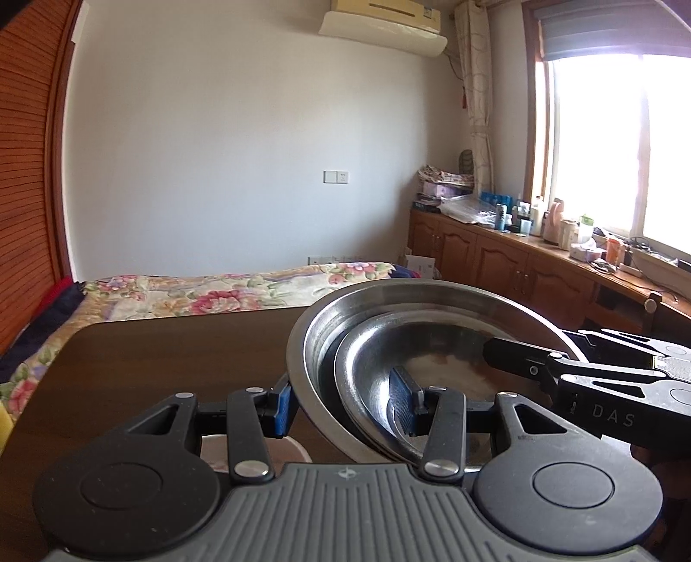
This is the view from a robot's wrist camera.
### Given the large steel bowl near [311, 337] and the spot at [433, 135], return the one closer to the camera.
The large steel bowl near [311, 337]

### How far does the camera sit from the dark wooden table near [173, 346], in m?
Approx. 0.369 m

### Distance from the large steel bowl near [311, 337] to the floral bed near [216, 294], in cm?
Approx. 112.5 cm

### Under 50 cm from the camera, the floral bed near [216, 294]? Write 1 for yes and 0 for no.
0

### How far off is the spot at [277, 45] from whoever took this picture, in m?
Approx. 1.530 m

